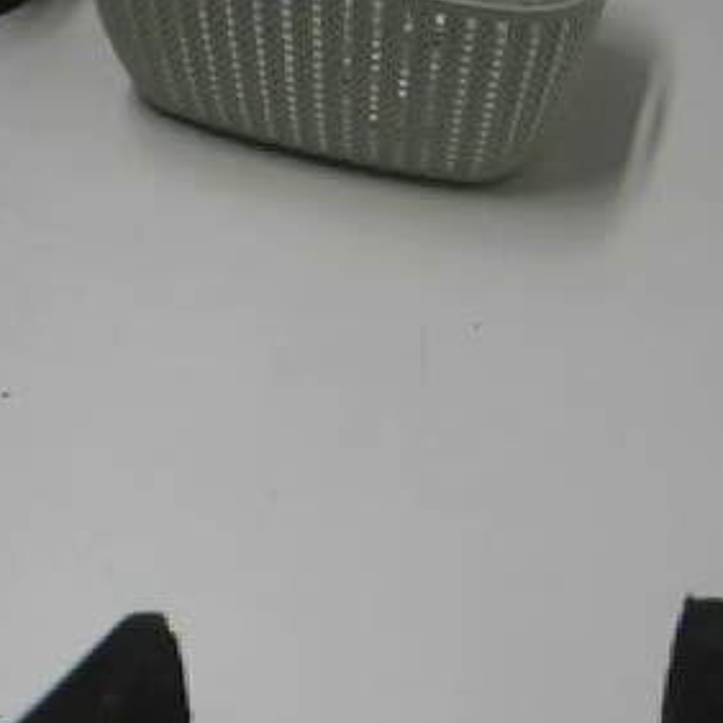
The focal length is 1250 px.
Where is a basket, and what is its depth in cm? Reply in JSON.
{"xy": [385, 21], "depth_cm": 43.9}
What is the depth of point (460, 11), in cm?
43.0
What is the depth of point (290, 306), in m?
0.458
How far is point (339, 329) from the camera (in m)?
0.453
